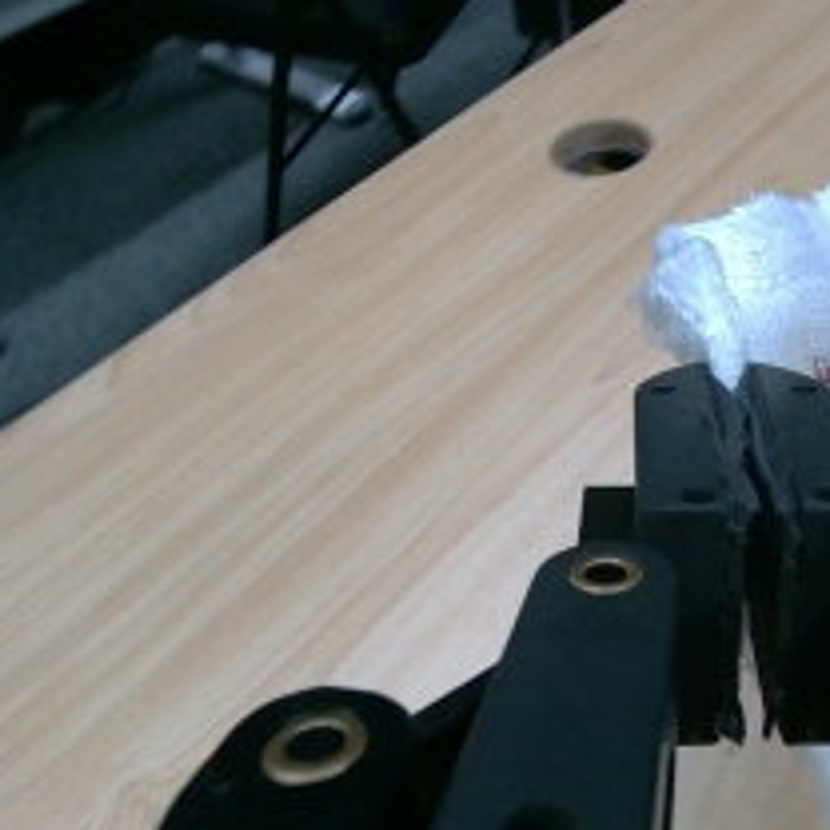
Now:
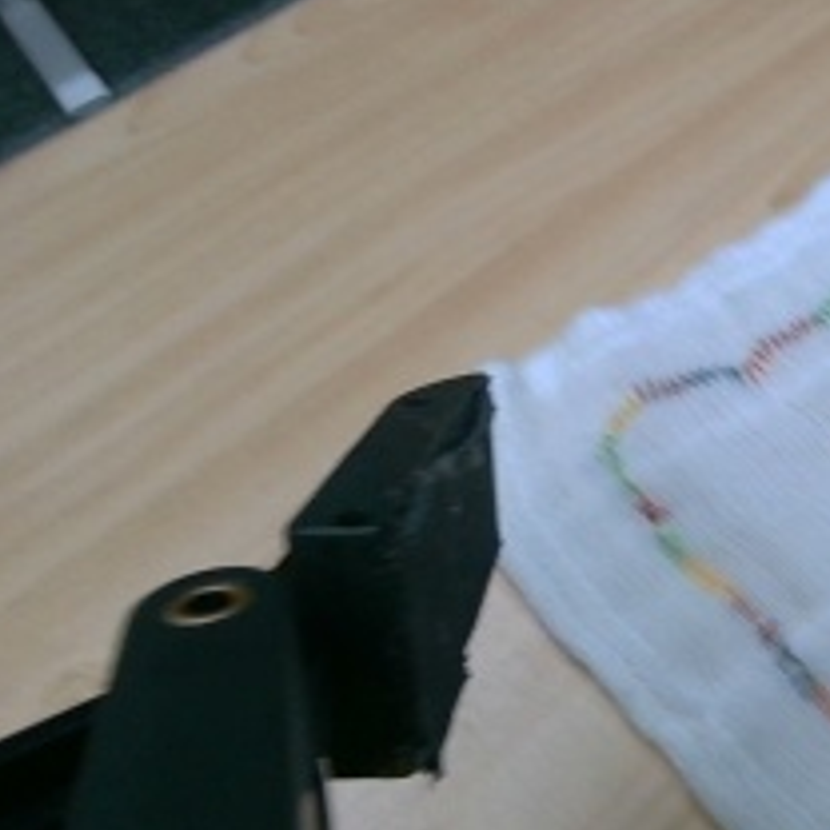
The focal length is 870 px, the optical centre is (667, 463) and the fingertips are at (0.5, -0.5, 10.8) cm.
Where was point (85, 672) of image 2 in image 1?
[144, 779]
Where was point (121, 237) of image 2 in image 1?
[117, 466]
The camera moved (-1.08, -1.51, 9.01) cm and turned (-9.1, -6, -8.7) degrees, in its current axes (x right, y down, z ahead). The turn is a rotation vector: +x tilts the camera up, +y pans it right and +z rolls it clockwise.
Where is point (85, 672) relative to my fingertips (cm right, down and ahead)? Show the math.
Match in image 1: (144, 779)
Lens distortion: small
With the camera's turn undone = (144, 779) rotated by (9.1, 6, 8.7) degrees = (249, 550)
Parallax in x = 249 - 85 = 164 px
Pixels from centre = 249 - 667 = -418 px
Depth = (focal length * move right - pixels from centre * move ahead) / parallax = (870 * (-1.08) - (-418) * 9.01) / 164 = (-939.6 - (-3766.18)) / 164 = 2826.58 / 164 = 17.2 cm
Right of the camera = (x - centre x) * depth / focal length = (85 - 667) * 17.2 / 870 = -11.5 cm
Down from the camera = (y - centre y) * depth / focal length = (672 - 463) * 17.2 / 870 = 4.1 cm
Offset = (right, down, depth) - fingertips = (-11.5, 4.1, 17.2) - (0.5, -0.5, 10.8) = (-12.0, 4.6, 6.4) cm
Would the fingertips close on that exact spot? no
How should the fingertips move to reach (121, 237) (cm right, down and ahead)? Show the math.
Match in image 1: (117, 466)
Lens distortion: small
With the camera's turn undone = (117, 466) rotated by (9.1, 6, 8.7) degrees = (244, 257)
Parallax in x = 244 - 121 = 123 px
Pixels from centre = 244 - 667 = -423 px
Depth = (focal length * move right - pixels from centre * move ahead) / parallax = (870 * (-1.08) - (-423) * 9.01) / 123 = (-939.6 - (-3811.23)) / 123 = 2871.63 / 123 = 23.3 cm
Right of the camera ≈ -14.8 cm
Down from the camera ≈ -6.1 cm
Offset = (right, down, depth) - fingertips = (-14.8, -6.1, 23.3) - (0.5, -0.5, 10.8) = (-15.3, -5.6, 12.5) cm
Would the fingertips close on that exact spot? no
